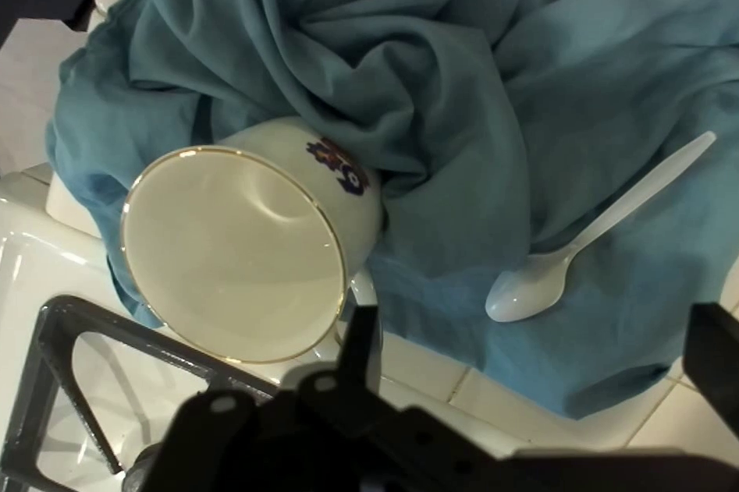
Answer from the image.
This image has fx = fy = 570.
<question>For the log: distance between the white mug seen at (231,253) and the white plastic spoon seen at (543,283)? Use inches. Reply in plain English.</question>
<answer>The estimated distance from the white plastic spoon to the white mug is 6.1in.</answer>
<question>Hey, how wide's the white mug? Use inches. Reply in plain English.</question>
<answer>A grasp on the white mug requires a jaw opening of about 3.4in.</answer>
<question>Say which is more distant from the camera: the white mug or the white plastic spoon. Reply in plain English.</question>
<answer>Measured from the camera, the farther of the white mug and the white plastic spoon is the white plastic spoon.</answer>
